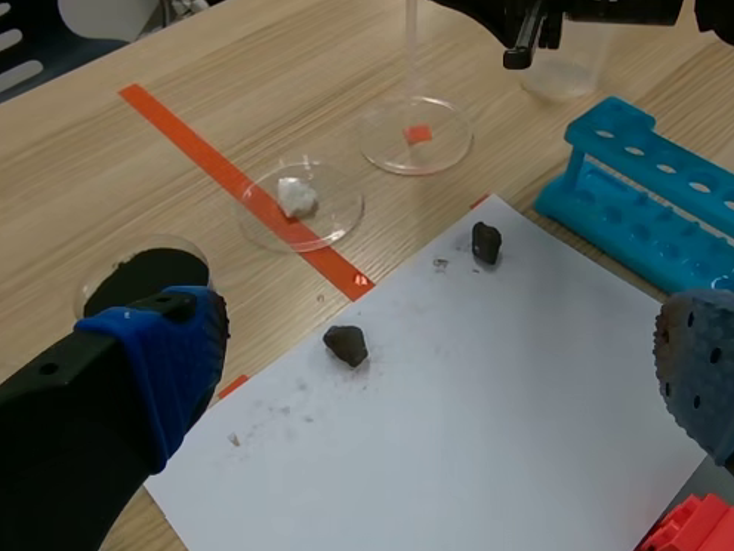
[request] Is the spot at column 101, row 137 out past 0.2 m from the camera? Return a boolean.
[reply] true
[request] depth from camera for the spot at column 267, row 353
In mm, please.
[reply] 360 mm.
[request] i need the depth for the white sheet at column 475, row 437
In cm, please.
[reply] I'd say 31.6 cm.
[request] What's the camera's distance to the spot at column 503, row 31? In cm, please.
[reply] Close to 31.0 cm.
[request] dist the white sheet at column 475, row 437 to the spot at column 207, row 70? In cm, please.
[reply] They're about 42.2 cm apart.
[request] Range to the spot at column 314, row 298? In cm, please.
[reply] I'd say 38.4 cm.
